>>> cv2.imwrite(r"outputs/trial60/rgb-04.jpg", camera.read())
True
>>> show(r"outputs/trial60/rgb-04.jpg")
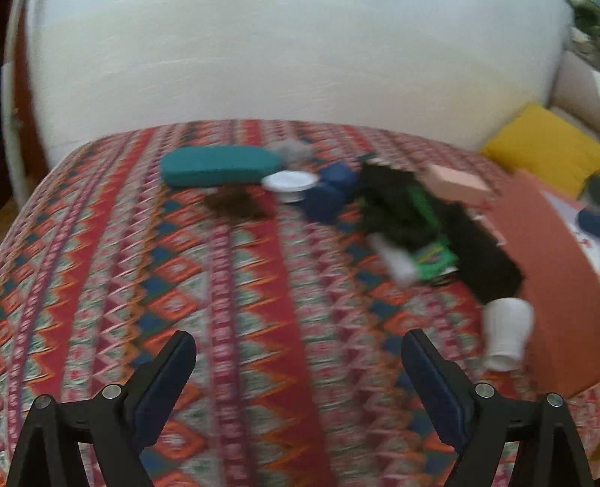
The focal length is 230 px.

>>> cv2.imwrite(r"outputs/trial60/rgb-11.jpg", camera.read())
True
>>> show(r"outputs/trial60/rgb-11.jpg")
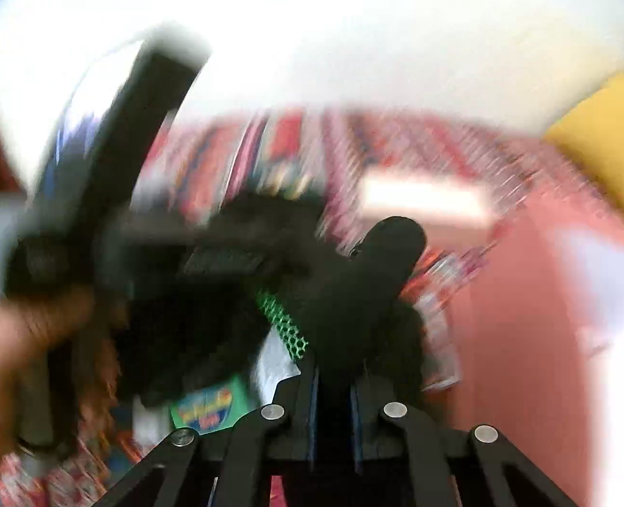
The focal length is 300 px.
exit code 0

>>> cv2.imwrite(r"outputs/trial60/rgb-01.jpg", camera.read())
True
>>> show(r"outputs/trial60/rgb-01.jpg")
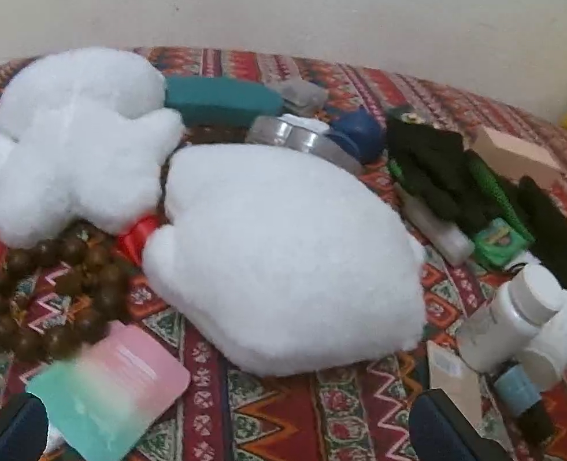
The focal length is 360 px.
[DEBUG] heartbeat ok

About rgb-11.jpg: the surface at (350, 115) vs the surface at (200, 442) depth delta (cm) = 35.8
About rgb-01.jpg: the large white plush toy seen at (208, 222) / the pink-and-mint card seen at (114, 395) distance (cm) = 10.8
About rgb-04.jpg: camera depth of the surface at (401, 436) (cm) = 13.9
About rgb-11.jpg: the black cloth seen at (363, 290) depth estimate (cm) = 10.4
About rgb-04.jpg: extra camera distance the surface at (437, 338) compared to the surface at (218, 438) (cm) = 8.1
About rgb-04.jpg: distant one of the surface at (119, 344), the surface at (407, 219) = surface at (407, 219)
